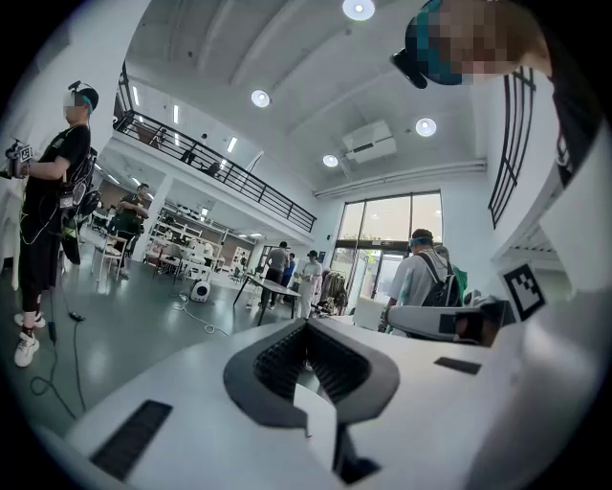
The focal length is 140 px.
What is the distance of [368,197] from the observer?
4756 mm

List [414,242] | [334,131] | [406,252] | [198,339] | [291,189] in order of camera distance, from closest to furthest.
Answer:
[414,242], [198,339], [406,252], [334,131], [291,189]

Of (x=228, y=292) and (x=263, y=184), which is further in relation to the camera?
(x=263, y=184)

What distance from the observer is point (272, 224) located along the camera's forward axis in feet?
15.963

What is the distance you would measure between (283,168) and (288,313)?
537.5cm

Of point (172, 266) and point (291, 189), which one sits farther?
point (291, 189)

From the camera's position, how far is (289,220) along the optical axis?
17.213 ft

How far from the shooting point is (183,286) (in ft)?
8.331

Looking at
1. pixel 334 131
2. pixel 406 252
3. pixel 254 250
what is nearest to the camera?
pixel 406 252

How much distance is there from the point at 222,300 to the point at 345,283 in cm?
351.2

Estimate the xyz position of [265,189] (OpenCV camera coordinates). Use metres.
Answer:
(-1.361, -1.937, 4.703)

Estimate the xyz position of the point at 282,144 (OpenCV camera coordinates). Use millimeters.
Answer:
(-865, -3935, 4912)

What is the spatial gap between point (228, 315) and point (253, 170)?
5051 mm

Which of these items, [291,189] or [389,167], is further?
[291,189]

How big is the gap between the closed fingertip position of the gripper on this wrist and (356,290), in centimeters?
463.1

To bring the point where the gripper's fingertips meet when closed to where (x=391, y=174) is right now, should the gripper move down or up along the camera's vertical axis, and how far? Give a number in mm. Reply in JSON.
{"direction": "up", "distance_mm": 2208}

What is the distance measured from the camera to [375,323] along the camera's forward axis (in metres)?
1.089

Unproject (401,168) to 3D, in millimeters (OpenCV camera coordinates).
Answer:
(2997, -2406, 3694)

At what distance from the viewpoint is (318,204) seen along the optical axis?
6.305 metres

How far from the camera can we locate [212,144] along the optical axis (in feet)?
17.096

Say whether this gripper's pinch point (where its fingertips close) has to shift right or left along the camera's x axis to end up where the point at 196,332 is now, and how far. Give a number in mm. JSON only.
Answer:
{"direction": "left", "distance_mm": 1323}

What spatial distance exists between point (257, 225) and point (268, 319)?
3555 mm

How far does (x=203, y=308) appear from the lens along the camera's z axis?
6.762 ft

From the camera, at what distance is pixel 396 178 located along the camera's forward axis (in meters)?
3.704

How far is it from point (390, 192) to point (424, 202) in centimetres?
112.0

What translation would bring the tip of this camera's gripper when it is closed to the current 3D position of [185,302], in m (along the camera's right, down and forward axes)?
(-2.035, 0.911, 1.828)

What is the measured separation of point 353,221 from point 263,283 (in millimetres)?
3847
